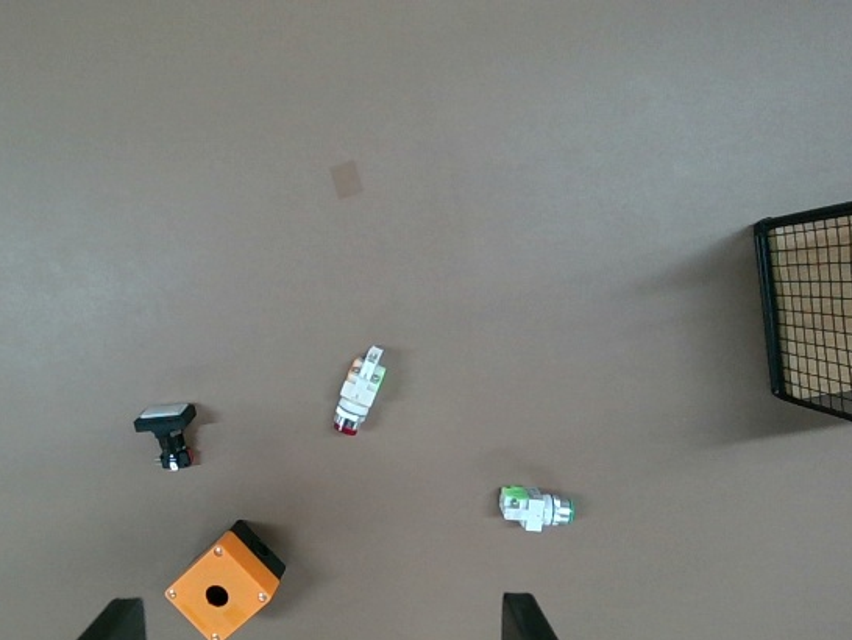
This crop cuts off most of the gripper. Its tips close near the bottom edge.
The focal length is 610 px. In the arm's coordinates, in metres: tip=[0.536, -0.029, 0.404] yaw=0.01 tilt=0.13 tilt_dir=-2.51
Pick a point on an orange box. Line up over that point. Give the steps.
Orange box: pixel (230, 584)
Spot straight below the gripper: (402, 374)
Gap right in the image ~ -0.158 m
Gap up in the image ~ -0.185 m
Image right, in the arm's axes = (cos(yaw), sin(yaw)) = (cos(0.01), sin(0.01)) = (1.000, 0.010)
Image up, in the arm's axes = (-sin(yaw), cos(yaw)) = (-0.010, 1.000)
Move = gap right * image right + gap up * image up = -0.158 * (1.000, 0.010) + (-0.185) * (-0.010, 1.000) = (-0.156, -0.187) m
Goal = tip + move = (0.536, -0.029) + (-0.156, -0.187) = (0.380, -0.216) m
Distance to move = sqrt((-0.156)**2 + (-0.187)**2) = 0.244 m
Lined up before the move (within 0.02 m)? 0.244 >= 0.02, so no
